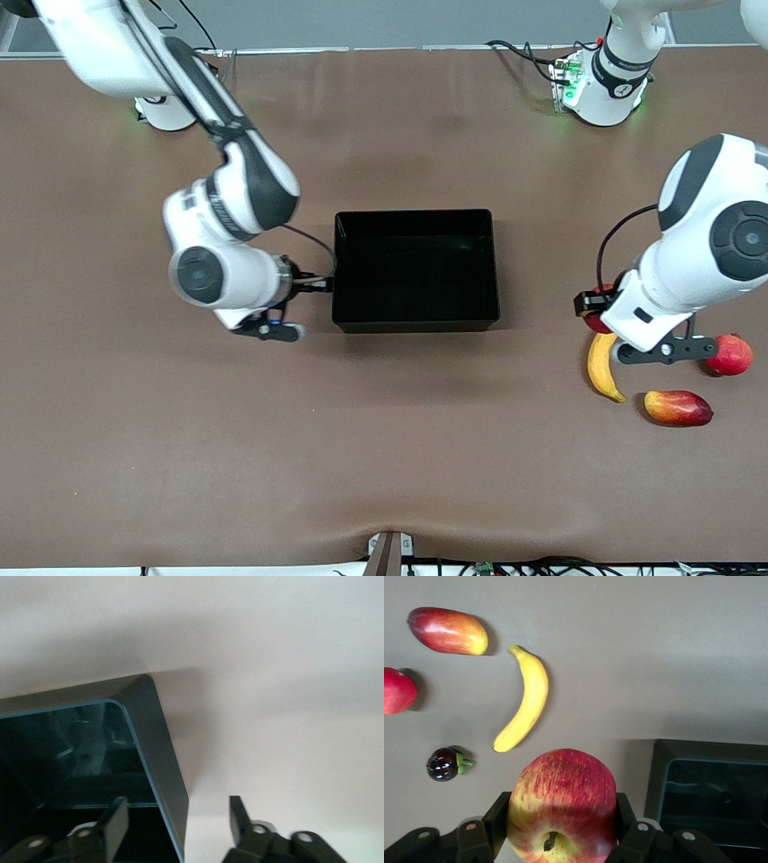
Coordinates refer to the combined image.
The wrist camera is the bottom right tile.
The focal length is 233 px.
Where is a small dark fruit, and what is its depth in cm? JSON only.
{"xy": [442, 764], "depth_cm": 41.2}
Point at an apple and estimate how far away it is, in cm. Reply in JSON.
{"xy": [562, 806], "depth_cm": 12.2}
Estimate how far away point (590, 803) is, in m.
0.124
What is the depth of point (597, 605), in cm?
36.7
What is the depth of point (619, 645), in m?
0.381
